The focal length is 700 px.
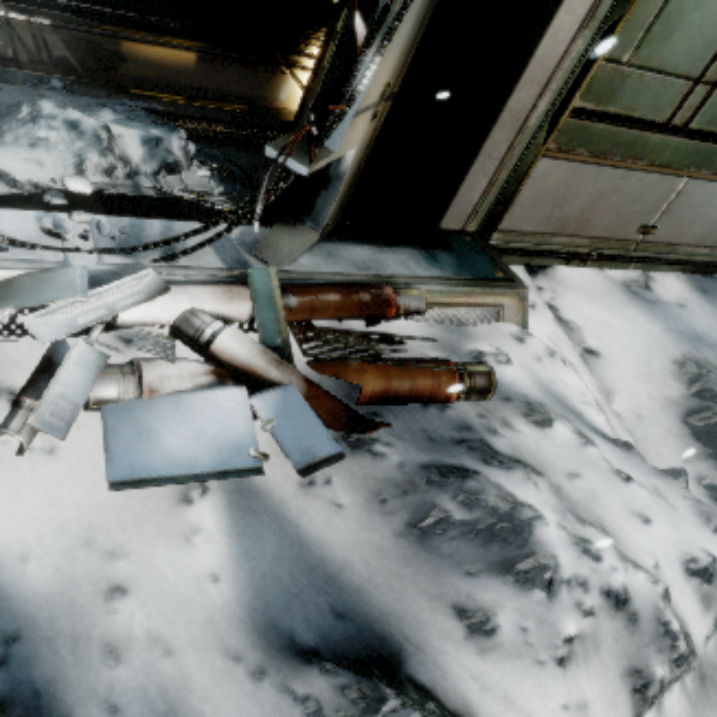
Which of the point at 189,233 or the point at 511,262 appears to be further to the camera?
the point at 511,262

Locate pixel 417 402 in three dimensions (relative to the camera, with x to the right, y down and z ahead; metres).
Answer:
(0.33, 0.27, 4.56)

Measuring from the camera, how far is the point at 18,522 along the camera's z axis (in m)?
3.10

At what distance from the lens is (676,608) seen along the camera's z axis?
13.4ft

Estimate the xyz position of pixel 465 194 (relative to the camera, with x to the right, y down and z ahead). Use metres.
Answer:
(0.83, -1.37, 6.03)

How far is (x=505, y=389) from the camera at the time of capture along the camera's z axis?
16.6 ft

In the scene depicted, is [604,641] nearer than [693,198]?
Yes

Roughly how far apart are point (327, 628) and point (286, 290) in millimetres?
2138

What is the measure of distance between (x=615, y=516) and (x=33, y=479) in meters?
3.19

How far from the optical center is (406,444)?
4.24 m

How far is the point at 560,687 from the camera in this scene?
3.47m

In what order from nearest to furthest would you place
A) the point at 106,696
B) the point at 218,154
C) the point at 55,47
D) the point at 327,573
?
the point at 106,696, the point at 327,573, the point at 218,154, the point at 55,47

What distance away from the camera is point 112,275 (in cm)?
407

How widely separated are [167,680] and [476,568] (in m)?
1.62

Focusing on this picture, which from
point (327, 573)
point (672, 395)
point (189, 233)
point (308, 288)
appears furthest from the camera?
point (672, 395)

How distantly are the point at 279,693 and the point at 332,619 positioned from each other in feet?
1.57

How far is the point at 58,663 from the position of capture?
8.94 ft

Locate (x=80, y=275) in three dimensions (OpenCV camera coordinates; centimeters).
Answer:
(-160, -48, 379)

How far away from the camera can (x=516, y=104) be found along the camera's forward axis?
5568 mm

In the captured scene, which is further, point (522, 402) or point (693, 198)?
point (693, 198)

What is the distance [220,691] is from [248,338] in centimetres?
195

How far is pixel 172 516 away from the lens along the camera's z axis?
3.45 meters

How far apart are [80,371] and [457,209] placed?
375 centimetres
